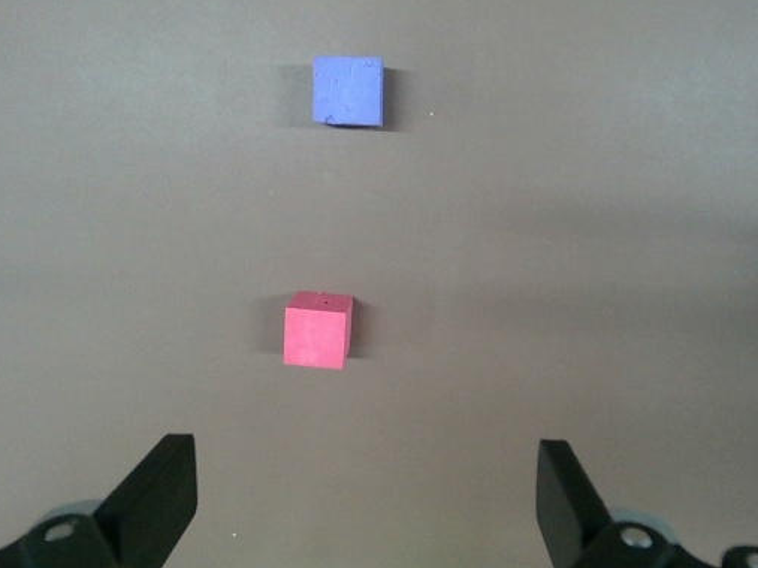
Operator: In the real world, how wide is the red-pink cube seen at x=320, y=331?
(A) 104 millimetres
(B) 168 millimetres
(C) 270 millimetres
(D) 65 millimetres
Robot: D
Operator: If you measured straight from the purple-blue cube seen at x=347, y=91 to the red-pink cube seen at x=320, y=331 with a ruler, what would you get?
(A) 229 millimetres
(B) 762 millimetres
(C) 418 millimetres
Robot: A
